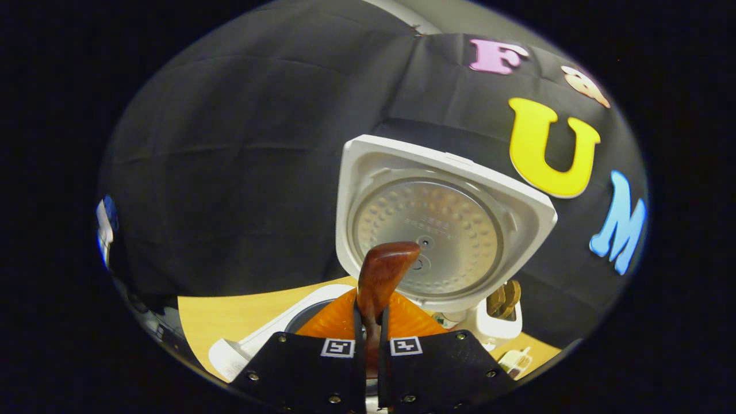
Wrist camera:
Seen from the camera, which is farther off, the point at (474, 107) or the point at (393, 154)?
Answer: point at (474, 107)
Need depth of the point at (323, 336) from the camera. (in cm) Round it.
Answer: 7
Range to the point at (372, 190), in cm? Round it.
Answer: 16
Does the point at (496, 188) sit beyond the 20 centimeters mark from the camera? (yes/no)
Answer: No.
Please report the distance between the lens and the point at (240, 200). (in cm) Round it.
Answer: 71
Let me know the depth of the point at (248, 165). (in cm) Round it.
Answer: 66
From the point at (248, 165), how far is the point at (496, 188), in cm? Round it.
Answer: 86
